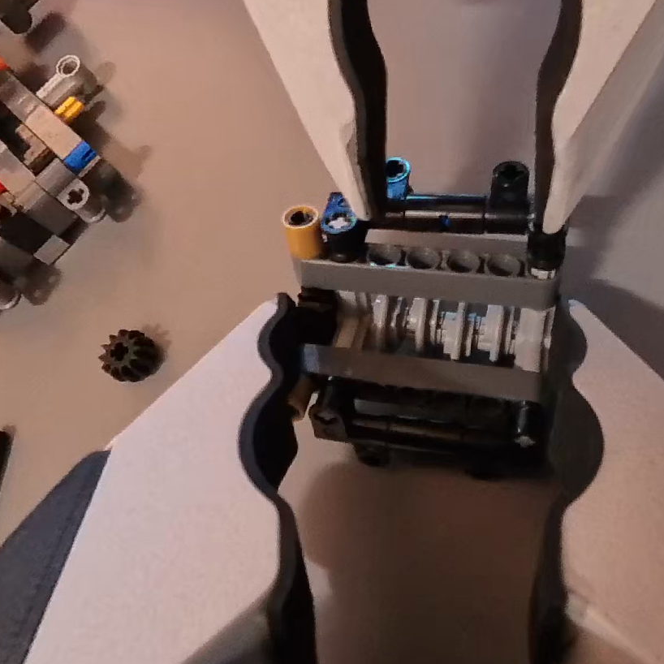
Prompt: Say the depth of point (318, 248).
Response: 13.6 cm

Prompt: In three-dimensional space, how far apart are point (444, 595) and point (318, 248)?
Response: 7.9 cm

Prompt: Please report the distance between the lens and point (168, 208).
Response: 19.1 cm

